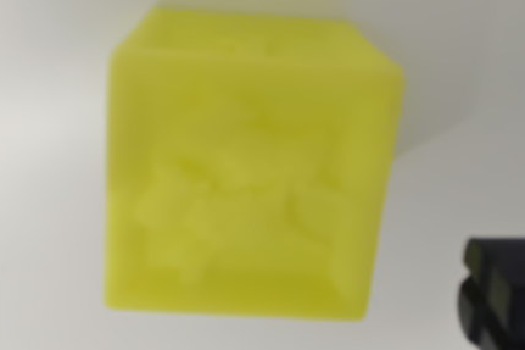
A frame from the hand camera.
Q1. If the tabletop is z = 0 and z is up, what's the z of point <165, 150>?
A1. It's 2.1 inches up.

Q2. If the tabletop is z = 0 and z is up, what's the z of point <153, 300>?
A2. It's 2.1 inches up.

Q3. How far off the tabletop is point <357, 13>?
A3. Its height is 0.0 inches.

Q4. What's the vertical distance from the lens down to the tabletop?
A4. It's 6.2 inches up.

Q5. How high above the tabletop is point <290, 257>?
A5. Its height is 2.1 inches.

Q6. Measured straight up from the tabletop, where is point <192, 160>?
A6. Its height is 2.1 inches.

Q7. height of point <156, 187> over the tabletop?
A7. It's 2.1 inches up.

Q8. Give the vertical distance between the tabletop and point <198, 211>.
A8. It's 2.1 inches up.

